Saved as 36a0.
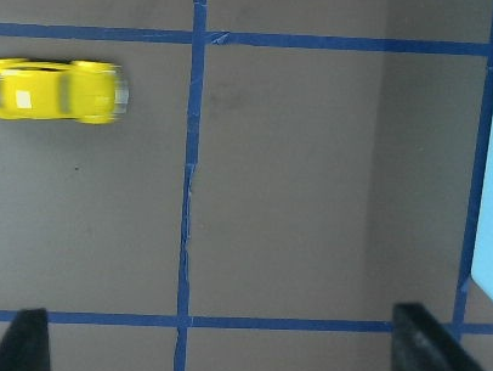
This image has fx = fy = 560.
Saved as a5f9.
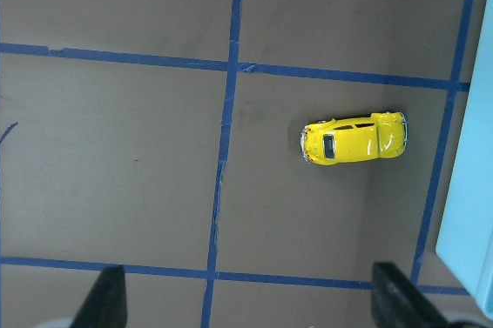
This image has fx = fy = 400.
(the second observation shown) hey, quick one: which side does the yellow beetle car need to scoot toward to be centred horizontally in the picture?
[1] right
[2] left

[2] left

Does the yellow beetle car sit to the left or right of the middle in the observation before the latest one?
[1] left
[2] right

[1] left

